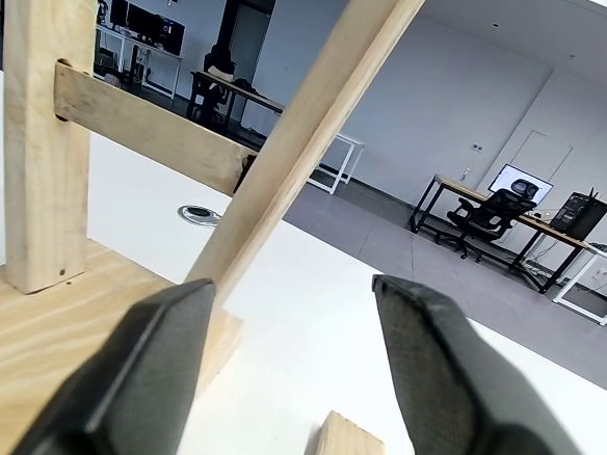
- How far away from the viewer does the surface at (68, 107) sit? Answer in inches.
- About 6.7 in.
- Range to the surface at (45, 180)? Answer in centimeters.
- About 17.9 cm.
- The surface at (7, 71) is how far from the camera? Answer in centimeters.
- About 15.7 cm.
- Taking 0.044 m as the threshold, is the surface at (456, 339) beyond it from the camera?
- Yes.
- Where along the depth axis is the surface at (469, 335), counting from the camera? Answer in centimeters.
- About 6.2 cm.
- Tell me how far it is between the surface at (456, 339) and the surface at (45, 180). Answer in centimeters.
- About 21.6 cm.
